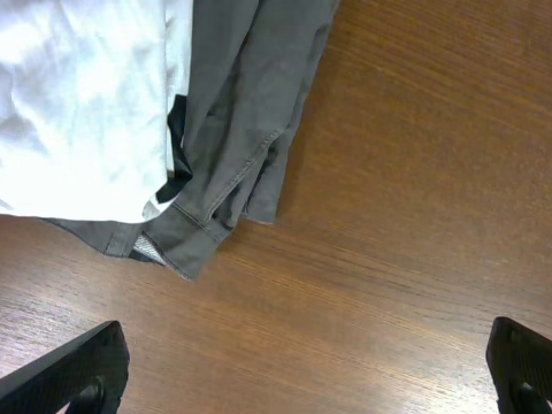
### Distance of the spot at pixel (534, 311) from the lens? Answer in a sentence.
The camera sees the spot at pixel (534, 311) at a depth of 11.6 inches.

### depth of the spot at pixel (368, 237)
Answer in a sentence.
In camera coordinates, the spot at pixel (368, 237) has a depth of 11.9 inches.

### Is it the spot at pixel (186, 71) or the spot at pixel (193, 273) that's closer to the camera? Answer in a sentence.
Of the two, the spot at pixel (186, 71) and the spot at pixel (193, 273), the one nearest the camera is the spot at pixel (186, 71).

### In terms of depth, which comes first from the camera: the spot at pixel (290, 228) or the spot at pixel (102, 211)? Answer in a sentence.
Looking at the spot at pixel (290, 228) and the spot at pixel (102, 211), the camera sits closer to the spot at pixel (102, 211).

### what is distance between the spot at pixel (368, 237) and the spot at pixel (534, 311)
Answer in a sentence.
Measured point to point, the spot at pixel (368, 237) and the spot at pixel (534, 311) are 6.1 inches apart.

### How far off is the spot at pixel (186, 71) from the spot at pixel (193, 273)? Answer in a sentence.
In the real scene, the spot at pixel (193, 273) and the spot at pixel (186, 71) are separated by 5.5 inches, point to point.

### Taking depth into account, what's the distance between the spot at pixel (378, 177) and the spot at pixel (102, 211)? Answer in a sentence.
The distance of the spot at pixel (378, 177) from the spot at pixel (102, 211) is about 7.8 inches.

